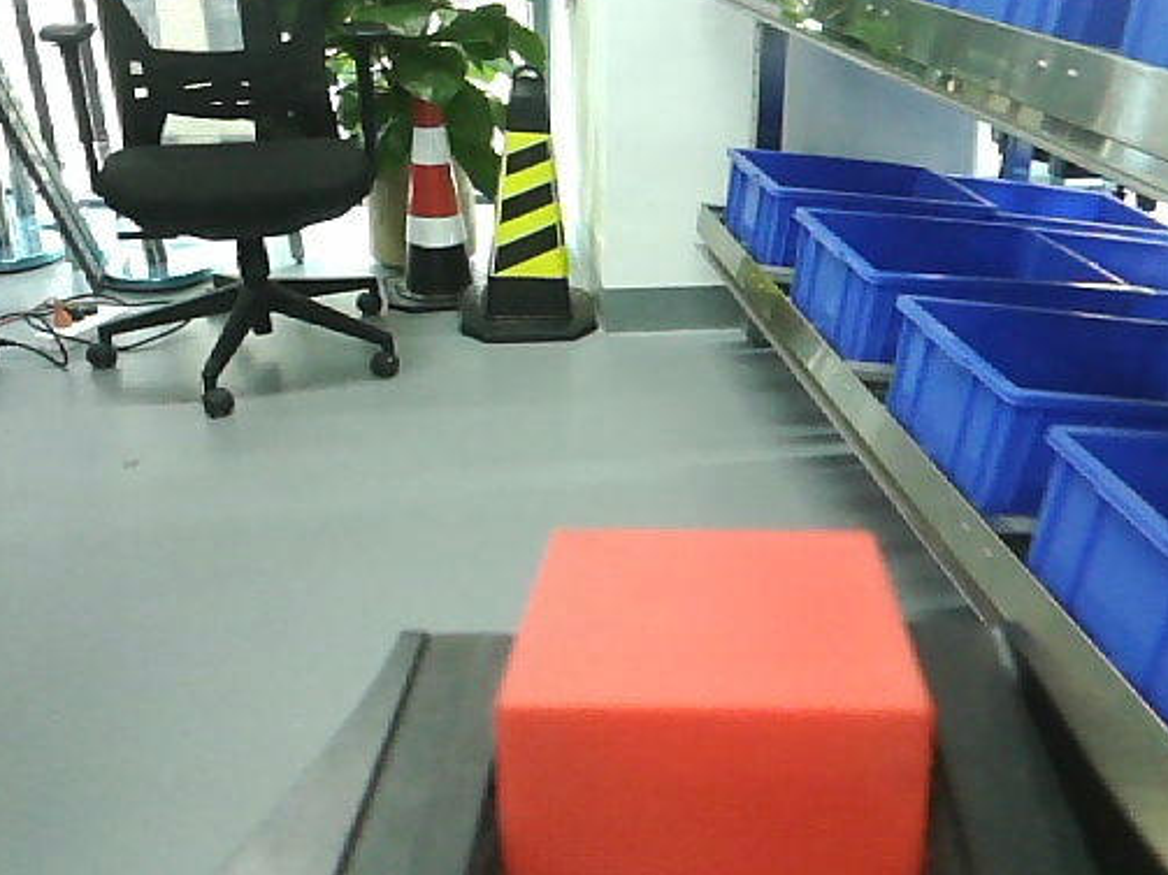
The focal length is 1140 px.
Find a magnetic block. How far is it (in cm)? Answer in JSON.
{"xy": [714, 720], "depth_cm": 8.3}
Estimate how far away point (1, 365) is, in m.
2.516
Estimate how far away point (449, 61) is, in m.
2.749
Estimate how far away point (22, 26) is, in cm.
278.5
